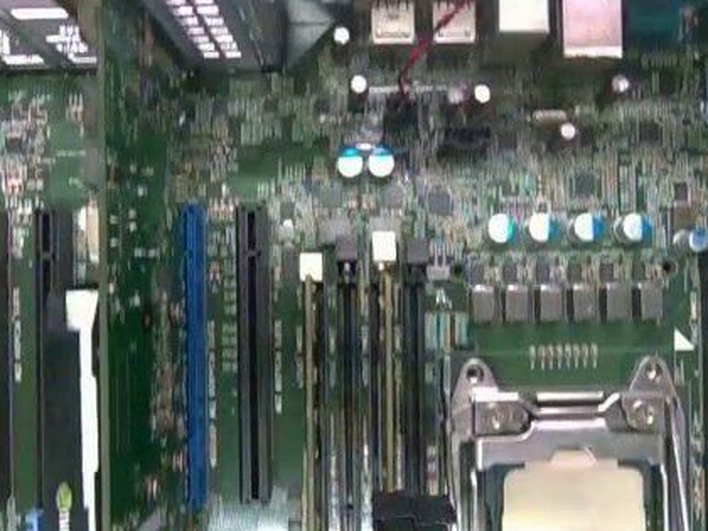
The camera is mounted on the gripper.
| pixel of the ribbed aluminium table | no ribbed aluminium table in view |
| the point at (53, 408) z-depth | 138 mm |
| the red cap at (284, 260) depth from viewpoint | no red cap in view |
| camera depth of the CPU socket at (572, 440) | 201 mm |
